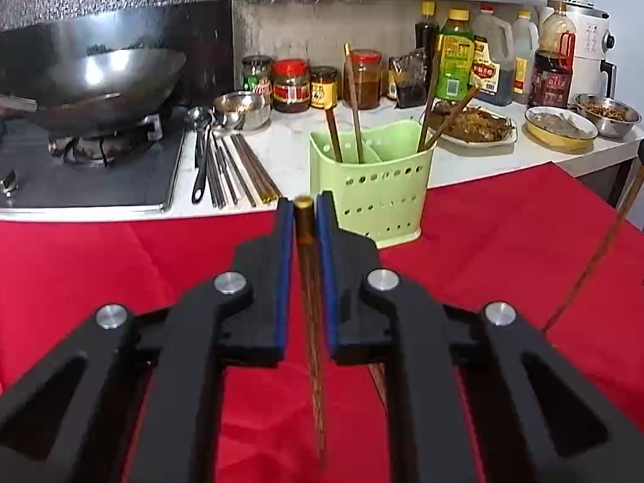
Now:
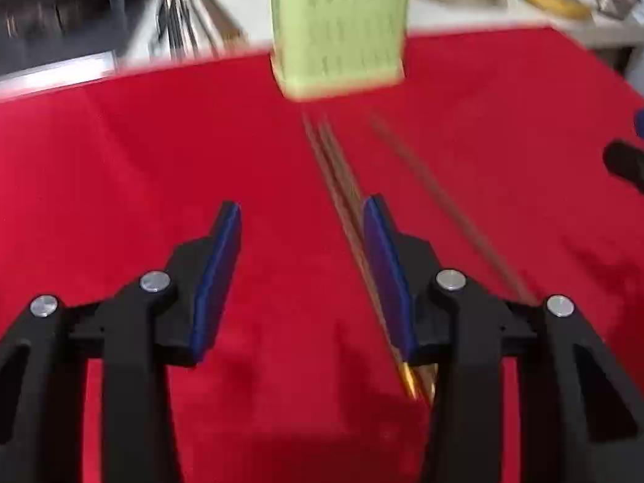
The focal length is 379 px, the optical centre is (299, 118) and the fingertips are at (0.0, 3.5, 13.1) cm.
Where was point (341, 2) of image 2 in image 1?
[371, 182]
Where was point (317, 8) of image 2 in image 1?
[350, 187]
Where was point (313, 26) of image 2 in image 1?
[347, 203]
